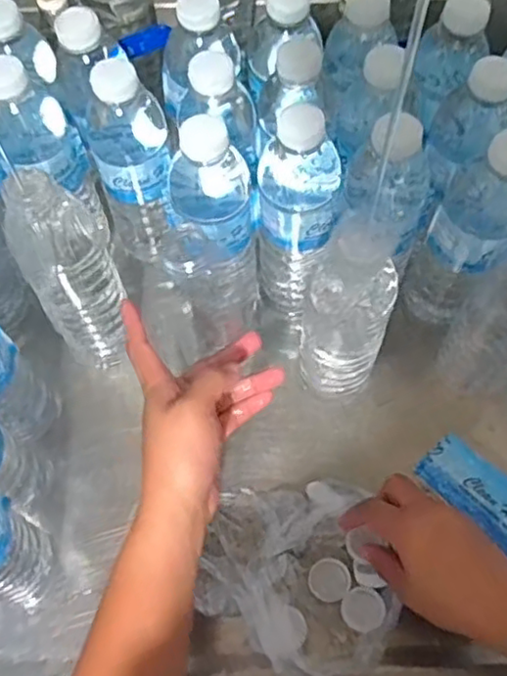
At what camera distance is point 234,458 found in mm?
534

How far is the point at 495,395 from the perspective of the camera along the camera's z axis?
0.552 meters

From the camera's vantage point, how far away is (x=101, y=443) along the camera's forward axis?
55.9cm

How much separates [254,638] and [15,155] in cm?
39.5

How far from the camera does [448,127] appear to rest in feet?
1.665

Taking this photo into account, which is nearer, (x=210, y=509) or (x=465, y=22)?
(x=210, y=509)

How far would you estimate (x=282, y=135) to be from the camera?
427 mm

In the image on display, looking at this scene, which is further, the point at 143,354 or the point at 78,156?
the point at 78,156

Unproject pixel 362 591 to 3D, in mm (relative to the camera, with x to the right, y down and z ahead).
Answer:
(82, 190, 477)

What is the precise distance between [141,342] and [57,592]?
0.215 m

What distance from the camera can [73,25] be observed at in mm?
472

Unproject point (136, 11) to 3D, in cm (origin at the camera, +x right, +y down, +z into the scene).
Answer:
(-9.9, -27.7, 56.3)

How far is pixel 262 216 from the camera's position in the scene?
0.490 metres

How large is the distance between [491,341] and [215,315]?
0.791 ft

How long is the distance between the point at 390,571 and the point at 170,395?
0.657ft

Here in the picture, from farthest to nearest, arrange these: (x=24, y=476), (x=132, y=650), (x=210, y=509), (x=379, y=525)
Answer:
1. (x=24, y=476)
2. (x=379, y=525)
3. (x=210, y=509)
4. (x=132, y=650)

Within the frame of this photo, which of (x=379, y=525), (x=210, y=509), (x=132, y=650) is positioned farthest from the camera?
(x=379, y=525)

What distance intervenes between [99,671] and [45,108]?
1.281 ft

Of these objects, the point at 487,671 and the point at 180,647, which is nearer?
the point at 180,647

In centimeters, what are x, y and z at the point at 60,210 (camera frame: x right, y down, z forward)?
(-15.2, -9.9, 51.4)

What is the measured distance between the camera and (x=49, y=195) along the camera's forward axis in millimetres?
506

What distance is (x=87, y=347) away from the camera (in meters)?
0.558
